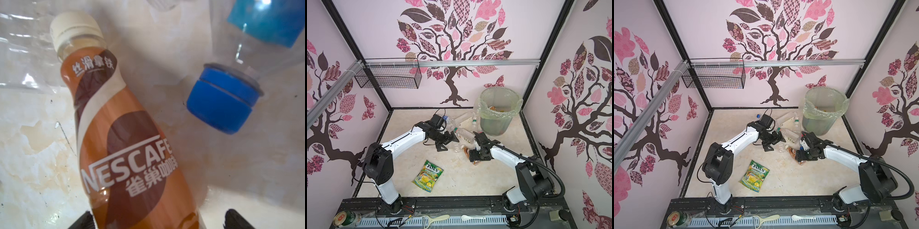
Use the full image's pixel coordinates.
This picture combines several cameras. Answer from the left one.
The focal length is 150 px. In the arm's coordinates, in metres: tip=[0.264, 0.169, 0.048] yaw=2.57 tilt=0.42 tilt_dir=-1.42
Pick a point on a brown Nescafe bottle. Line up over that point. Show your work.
Brown Nescafe bottle: at (135, 155)
Spot straight below the gripper: (157, 218)
Error right in the picture: about -0.006 m
Error up in the picture: about 0.041 m
Picture right, in the arm's axes = (cos(yaw), sin(yaw)) = (cos(2.57), sin(2.57)) = (-0.841, 0.541)
Picture up, in the arm's axes = (-sin(yaw), cos(yaw)) = (-0.541, -0.841)
Move = error right * picture right + error up * picture up = -0.006 * (-0.841, 0.541) + 0.041 * (-0.541, -0.841) = (-0.017, -0.038) m
Target = tip + move = (0.264, 0.169) + (-0.017, -0.038) = (0.247, 0.131) m
Length of the move = sqrt((-0.017)^2 + (-0.038)^2) = 0.042 m
Lined up to begin with (within 0.02 m)? 0.042 >= 0.02, so no
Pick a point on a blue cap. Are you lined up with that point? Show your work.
Blue cap: at (221, 100)
Spot straight below the gripper: (157, 218)
Error right in the picture: about 0.032 m
Error up in the picture: about 0.066 m
Picture right, in the arm's axes = (cos(yaw), sin(yaw)) = (cos(2.57), sin(2.57)) = (-0.841, 0.541)
Picture up, in the arm's axes = (-sin(yaw), cos(yaw)) = (-0.541, -0.841)
Move = error right * picture right + error up * picture up = 0.032 * (-0.841, 0.541) + 0.066 * (-0.541, -0.841) = (-0.063, -0.038) m
Target = tip + move = (0.264, 0.169) + (-0.063, -0.038) = (0.201, 0.131) m
Length of the move = sqrt((-0.063)^2 + (-0.038)^2) = 0.074 m
Lined up (within 0.02 m)? 0.074 >= 0.02, so no
